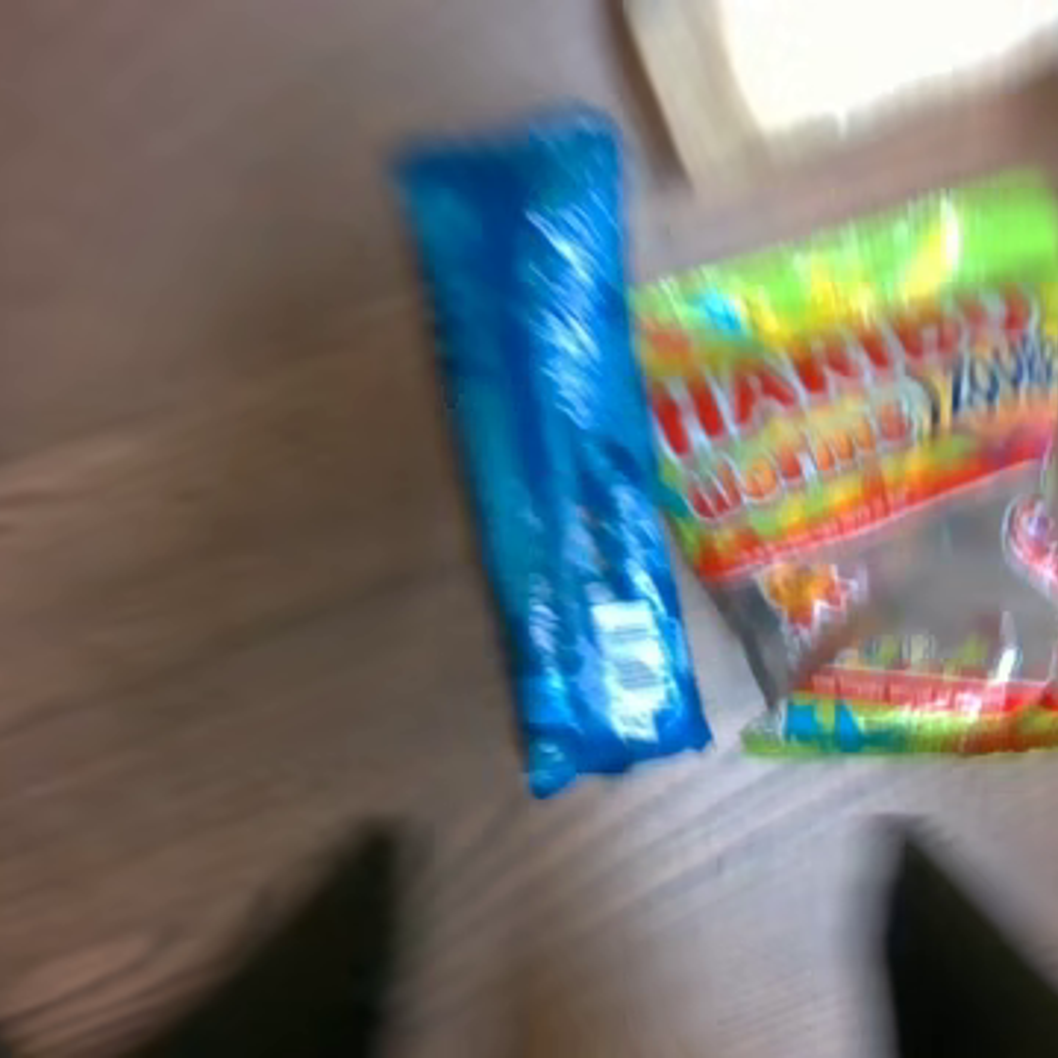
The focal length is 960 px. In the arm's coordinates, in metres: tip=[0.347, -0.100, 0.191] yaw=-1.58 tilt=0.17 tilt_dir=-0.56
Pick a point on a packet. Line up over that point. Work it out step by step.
Packet: pixel (847, 354)
Going straight down, the gripper lands at: (566, 459)
Offset right in the picture ≈ 0.076 m
Offset up in the picture ≈ 0.028 m
Picture right, in the arm's axes = (cos(yaw), sin(yaw)) = (cos(-1.58), sin(-1.58)) = (-0.009, -1.000)
Picture up, in the arm's axes = (-sin(yaw), cos(yaw)) = (1.000, -0.009)
Move = offset right × picture right + offset up × picture up = 0.076 × (-0.009, -1.000) + 0.028 × (1.000, -0.009) = (0.027, -0.076) m
Target = tip + move = (0.347, -0.100) + (0.027, -0.076) = (0.374, -0.176) m
Length of the move = √(0.027² + (-0.076)²) = 0.081 m
Lined up before the move (within 0.02 m)? 0.081 ≥ 0.02, so no
